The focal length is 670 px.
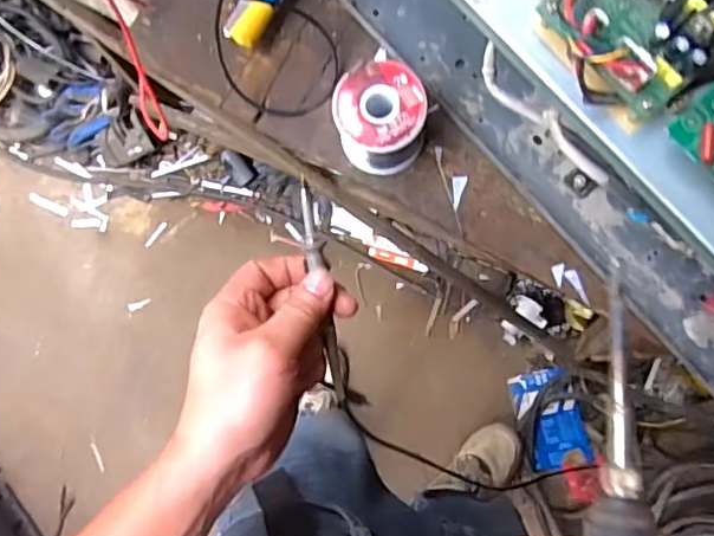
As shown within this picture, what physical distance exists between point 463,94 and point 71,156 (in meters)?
0.906

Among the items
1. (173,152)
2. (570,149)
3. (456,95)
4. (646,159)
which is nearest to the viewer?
(646,159)

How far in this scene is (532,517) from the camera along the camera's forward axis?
110.5 cm

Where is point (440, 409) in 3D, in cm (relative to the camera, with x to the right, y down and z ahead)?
(14.6, 24.8, 116.6)

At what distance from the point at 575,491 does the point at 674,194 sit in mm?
879

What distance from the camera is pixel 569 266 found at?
1.578 feet

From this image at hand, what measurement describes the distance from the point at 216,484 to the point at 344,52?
319 millimetres

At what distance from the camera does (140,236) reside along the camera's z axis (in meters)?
1.210

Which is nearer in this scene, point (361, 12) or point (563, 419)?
point (361, 12)

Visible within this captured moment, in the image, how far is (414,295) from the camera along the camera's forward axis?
118.2 cm

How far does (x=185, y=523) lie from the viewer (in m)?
0.321

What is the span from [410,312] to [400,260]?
9.4cm

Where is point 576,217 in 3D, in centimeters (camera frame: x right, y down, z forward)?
(15.6, -3.6, 47.7)

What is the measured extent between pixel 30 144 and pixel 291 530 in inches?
39.04

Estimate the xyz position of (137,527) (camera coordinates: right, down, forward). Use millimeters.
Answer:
(-103, 122, 315)

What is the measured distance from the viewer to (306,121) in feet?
1.617

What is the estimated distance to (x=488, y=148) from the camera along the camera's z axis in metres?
0.479

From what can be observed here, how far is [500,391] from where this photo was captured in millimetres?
1150

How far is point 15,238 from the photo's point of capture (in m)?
1.206

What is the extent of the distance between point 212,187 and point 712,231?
38.66 inches

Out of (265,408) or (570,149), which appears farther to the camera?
(570,149)

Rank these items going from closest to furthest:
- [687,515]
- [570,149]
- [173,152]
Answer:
1. [570,149]
2. [687,515]
3. [173,152]

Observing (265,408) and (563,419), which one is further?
(563,419)
